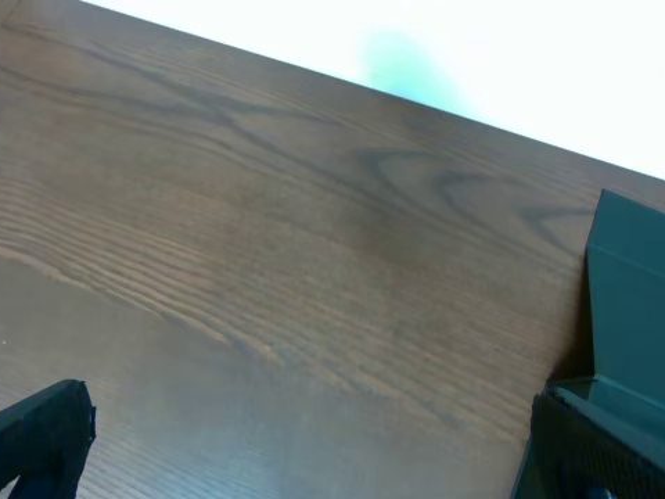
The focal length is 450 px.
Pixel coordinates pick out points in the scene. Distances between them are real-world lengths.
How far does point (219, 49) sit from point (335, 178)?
243 millimetres

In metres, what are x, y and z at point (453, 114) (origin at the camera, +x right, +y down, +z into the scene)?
(0.151, -0.169, 0.569)

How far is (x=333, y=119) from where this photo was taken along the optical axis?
0.557m

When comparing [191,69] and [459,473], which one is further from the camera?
[191,69]

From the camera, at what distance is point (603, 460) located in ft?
0.244

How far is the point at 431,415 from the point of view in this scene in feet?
1.468

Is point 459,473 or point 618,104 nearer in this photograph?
point 459,473

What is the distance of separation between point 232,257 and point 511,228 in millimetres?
318

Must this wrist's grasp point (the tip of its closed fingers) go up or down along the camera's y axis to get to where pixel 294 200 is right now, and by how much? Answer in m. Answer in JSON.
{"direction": "up", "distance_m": 0.090}

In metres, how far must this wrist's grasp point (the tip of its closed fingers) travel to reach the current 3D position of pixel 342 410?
0.371

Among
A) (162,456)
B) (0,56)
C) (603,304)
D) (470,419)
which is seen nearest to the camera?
(162,456)

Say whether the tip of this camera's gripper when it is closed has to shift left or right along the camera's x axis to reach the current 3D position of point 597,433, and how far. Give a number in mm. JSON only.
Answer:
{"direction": "right", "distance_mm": 49}

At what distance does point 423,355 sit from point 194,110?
39.7 cm

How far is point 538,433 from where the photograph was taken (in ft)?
0.314

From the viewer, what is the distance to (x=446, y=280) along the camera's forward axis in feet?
1.624

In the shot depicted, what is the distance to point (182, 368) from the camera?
449mm

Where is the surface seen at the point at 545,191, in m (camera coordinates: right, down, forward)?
(0.250, -0.068, 0.538)

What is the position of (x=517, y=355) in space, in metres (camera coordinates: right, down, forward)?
(0.191, 0.110, 0.472)

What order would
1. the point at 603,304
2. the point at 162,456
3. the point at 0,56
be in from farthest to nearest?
1. the point at 0,56
2. the point at 603,304
3. the point at 162,456

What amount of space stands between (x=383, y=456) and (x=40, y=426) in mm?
406

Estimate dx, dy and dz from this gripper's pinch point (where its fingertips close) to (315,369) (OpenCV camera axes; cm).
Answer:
(-1.3, 8.8, 36.1)

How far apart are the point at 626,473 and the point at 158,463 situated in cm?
44.1

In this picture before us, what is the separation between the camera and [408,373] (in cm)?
46.0

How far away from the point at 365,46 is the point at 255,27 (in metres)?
0.142

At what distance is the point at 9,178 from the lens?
0.509m

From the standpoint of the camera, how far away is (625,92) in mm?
453
